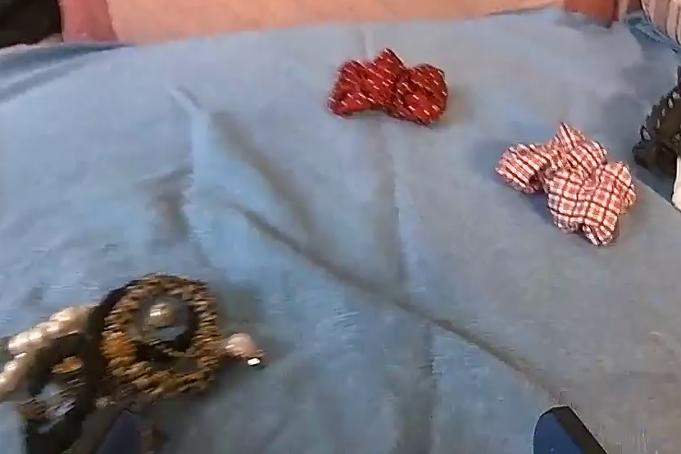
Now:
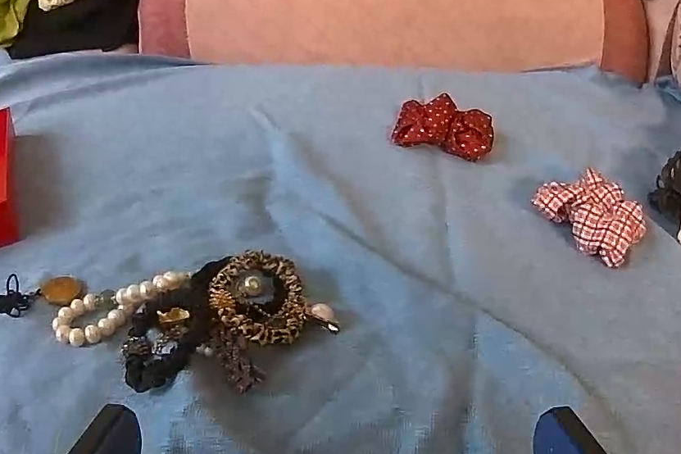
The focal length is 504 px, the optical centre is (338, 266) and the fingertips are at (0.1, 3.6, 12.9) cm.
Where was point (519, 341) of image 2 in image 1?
[489, 362]
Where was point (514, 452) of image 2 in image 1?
out of view
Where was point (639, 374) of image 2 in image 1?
[638, 388]
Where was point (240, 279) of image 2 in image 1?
[143, 310]
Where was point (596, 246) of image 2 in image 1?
[578, 222]
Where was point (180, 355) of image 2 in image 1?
[75, 418]
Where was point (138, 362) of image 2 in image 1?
[34, 429]
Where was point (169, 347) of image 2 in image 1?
[65, 408]
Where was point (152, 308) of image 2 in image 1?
[46, 359]
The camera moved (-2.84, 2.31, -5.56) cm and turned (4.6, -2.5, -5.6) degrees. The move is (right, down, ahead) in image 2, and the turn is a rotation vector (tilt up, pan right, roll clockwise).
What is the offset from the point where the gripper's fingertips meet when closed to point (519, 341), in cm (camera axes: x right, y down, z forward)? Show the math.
Same point in image 1: (489, 362)
Lens distortion: small
With the camera's turn undone = (489, 362) rotated by (-4.6, 2.5, 5.6) degrees = (504, 422)
Shift in y = 422 - 341 = 81 px
Pixels from centre = 422 - 266 = 156 px
Depth = (focal length × move down - pixels from centre × move ahead) / shift = (504 × 2.31 - 156 × (-5.56)) / 81 = (1164.24 - (-867.36)) / 81 = 2031.6 / 81 = 25.1 cm
Right of the camera ≈ 9.6 cm
Down from the camera ≈ 4.0 cm
Offset = (right, down, depth) - fingertips = (9.6, 4.0, 25.1) - (0.1, 3.6, 12.9) = (9.5, 0.4, 12.2) cm
Between the fingers? no
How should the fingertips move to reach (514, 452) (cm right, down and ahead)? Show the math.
Same point in image 1: out of view, so can't triangulate
Estimated depth ≈ 20.2 cm
Right of the camera ≈ 7.8 cm
Down from the camera ≈ 8.2 cm
Offset = (right, down, depth) - fingertips = (7.8, 8.2, 20.2) - (0.1, 3.6, 12.9) = (7.7, 4.6, 7.3) cm
Between the fingers? no
